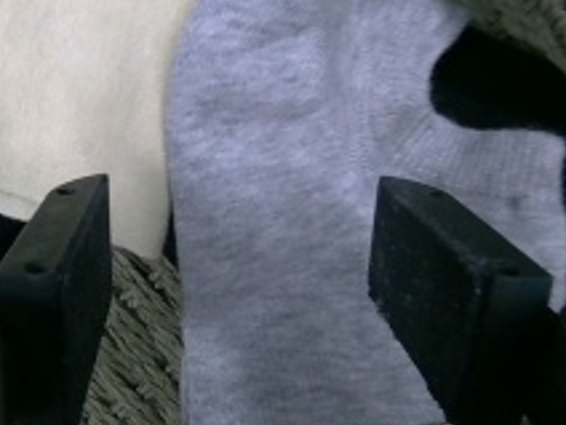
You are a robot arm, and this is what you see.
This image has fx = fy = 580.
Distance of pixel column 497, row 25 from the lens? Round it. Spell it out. Sixteen centimetres
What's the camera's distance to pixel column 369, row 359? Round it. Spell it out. Twelve centimetres
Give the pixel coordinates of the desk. Not in view
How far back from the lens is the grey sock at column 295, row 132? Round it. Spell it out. Twelve centimetres
